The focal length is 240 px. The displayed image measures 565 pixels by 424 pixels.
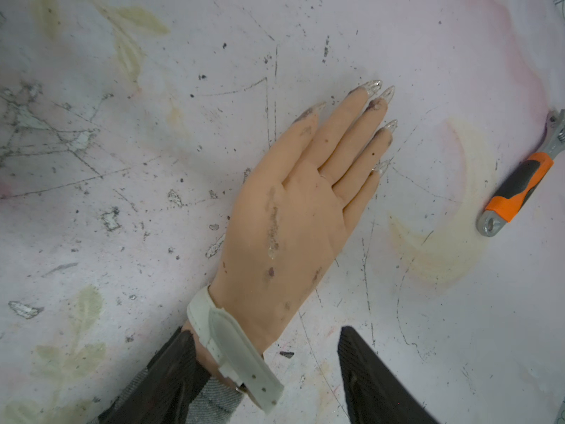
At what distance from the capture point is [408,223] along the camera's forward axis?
0.748ft

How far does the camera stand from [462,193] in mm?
253

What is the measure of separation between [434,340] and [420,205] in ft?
0.423

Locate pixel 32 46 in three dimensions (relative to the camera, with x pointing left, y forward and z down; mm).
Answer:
(135, 116, -83)

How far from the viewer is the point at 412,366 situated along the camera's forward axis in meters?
0.243

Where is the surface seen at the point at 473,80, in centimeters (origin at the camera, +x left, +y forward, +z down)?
(-18.8, 24.8, -12.2)

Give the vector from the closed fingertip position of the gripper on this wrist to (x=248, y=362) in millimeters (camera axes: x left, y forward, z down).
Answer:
(9, 17, 18)

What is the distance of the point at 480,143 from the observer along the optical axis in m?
0.258

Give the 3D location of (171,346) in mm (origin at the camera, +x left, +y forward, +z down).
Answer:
(39, 80, 43)

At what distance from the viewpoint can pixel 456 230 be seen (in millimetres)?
253

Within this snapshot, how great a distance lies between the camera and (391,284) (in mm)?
225

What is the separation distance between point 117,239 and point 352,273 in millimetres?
178

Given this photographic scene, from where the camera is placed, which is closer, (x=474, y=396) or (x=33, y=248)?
(x=33, y=248)

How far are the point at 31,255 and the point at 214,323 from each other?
0.111 metres

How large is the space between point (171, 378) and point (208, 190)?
0.106 m

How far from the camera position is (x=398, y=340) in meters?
0.234

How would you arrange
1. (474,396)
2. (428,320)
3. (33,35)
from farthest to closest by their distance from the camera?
(474,396), (428,320), (33,35)

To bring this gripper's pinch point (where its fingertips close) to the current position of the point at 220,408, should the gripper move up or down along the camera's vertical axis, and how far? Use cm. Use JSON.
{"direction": "down", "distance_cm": 4.2}

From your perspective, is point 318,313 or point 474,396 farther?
point 474,396

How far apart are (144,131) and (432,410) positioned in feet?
1.165

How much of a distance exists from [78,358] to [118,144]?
123mm

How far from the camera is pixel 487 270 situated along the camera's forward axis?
0.907 ft

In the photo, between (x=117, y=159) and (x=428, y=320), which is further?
(x=428, y=320)

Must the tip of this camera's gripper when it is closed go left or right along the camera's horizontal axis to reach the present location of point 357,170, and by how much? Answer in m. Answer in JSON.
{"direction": "right", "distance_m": 0.061}

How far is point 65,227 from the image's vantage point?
0.128 m

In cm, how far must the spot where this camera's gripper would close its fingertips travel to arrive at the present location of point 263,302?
3.9

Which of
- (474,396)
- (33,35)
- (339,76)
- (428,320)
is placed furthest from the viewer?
(474,396)
